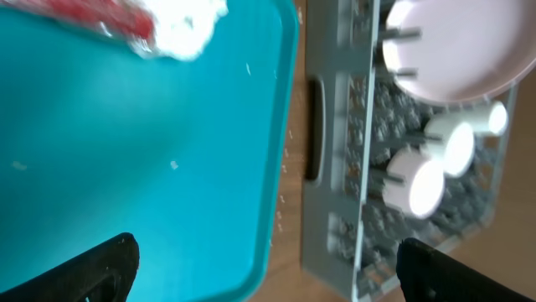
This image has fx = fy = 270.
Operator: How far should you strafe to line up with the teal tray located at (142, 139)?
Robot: Left 5.1 in.
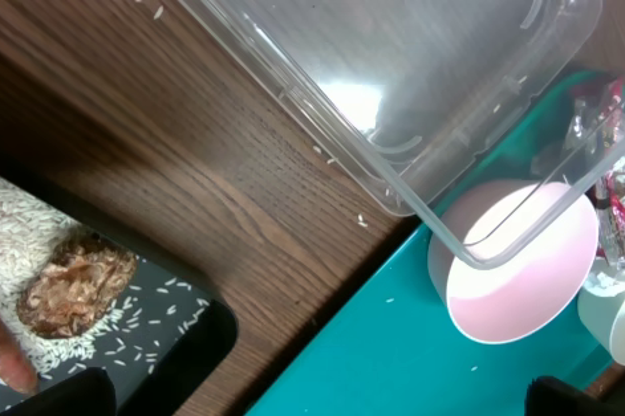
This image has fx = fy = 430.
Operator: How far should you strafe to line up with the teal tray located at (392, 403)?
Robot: Right 2.4 in.
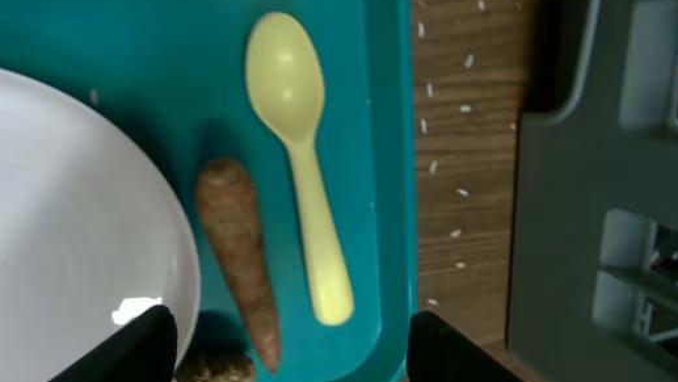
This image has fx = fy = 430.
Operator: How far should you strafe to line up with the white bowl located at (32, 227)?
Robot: Left 4.6 in.
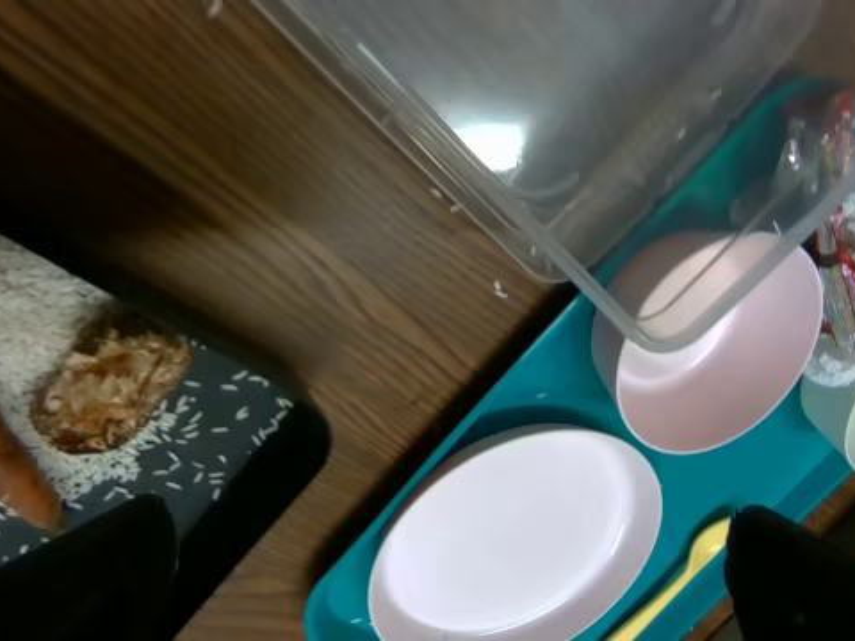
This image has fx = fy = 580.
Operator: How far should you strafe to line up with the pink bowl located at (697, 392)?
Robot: Right 5.5 in.
